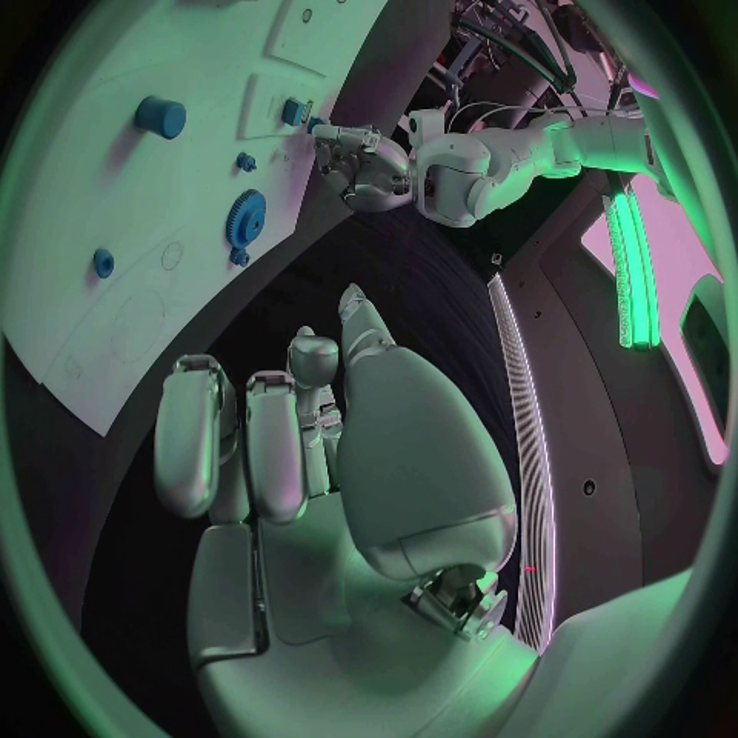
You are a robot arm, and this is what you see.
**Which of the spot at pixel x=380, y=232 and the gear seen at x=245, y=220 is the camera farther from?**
The spot at pixel x=380, y=232, I'd say.

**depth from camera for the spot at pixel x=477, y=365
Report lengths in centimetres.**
Maybe 131.9 cm.

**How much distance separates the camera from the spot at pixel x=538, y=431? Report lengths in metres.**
About 1.135 m.

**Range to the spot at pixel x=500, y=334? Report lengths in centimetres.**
Roughly 203.6 cm.

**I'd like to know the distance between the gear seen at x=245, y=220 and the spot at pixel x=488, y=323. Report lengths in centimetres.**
Estimated: 229.0 cm.

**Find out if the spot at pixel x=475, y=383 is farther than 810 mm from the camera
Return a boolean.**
true

